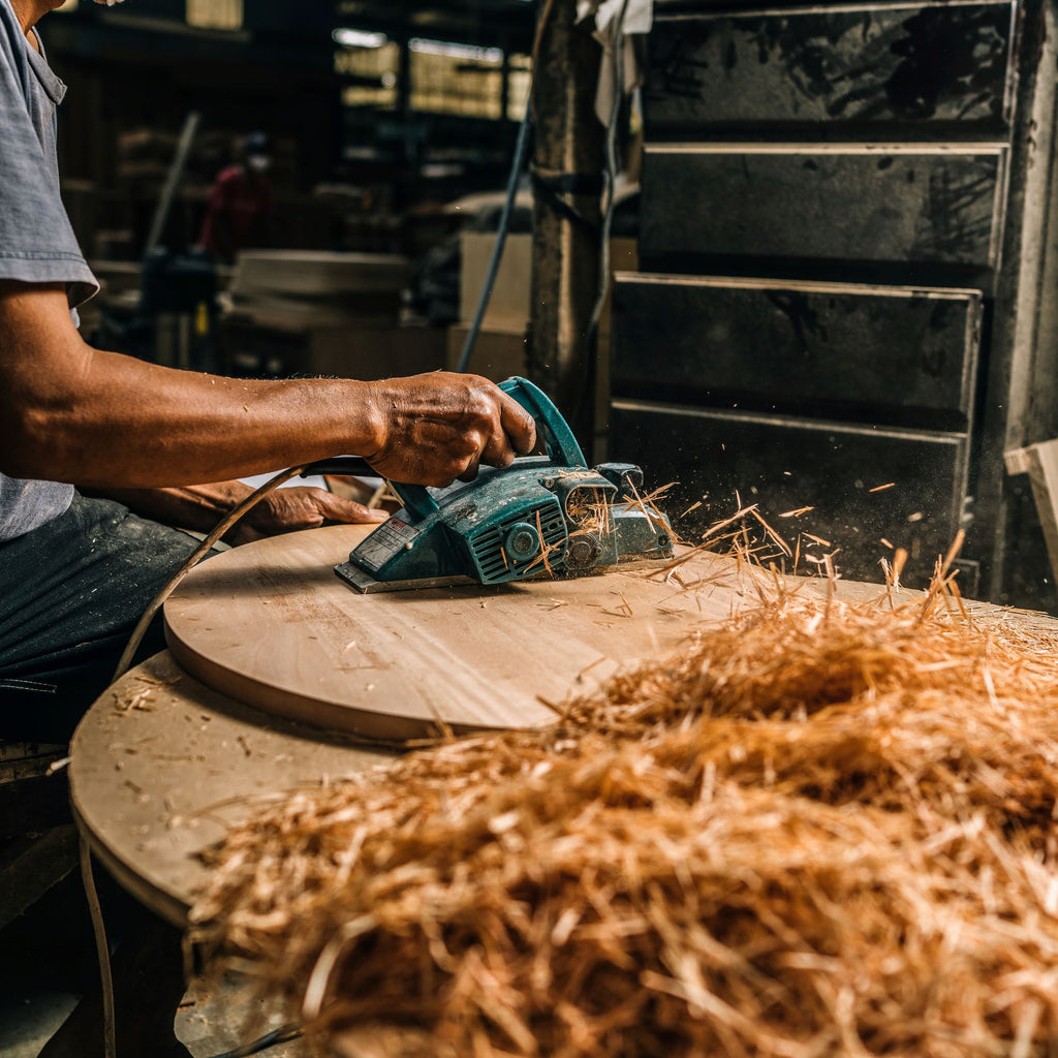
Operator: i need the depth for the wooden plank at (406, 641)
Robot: 4.6 ft
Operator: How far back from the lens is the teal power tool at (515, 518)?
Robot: 5.0 ft
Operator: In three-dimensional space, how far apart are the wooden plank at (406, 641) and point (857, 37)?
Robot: 3.5 ft
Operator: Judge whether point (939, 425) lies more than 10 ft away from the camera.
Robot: no
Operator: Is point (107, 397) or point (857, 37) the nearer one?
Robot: point (107, 397)
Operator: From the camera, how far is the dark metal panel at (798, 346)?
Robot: 7.0 ft
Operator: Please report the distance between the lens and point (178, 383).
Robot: 4.6 ft
